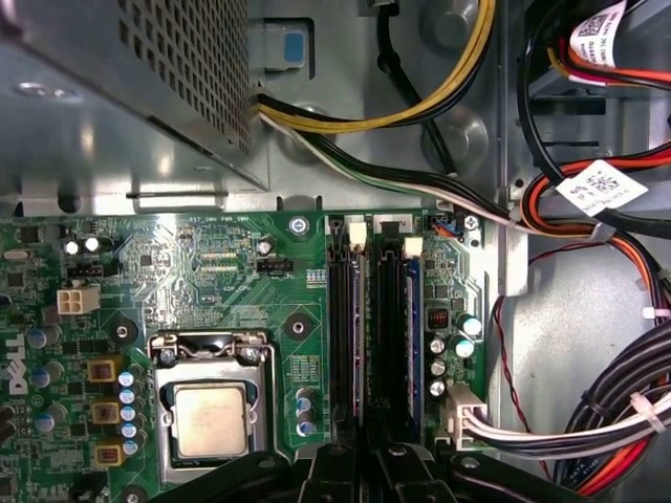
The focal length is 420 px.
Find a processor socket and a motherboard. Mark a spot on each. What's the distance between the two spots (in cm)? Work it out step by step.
Processor socket: pixel (211, 409), depth ≈ 17.5 cm
Motherboard: pixel (175, 345), depth ≈ 17.5 cm
Difference across the image ≈ 3.1 cm
Depth difference = 17.5 − 17.5 = 0.0 cm
Total distance = √(difference across the image² + depth difference²) = √(3.1² + 0.0²) = 3.1 cm
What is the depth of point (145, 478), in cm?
18.3
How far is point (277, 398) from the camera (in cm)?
18.0
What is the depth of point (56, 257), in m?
0.175
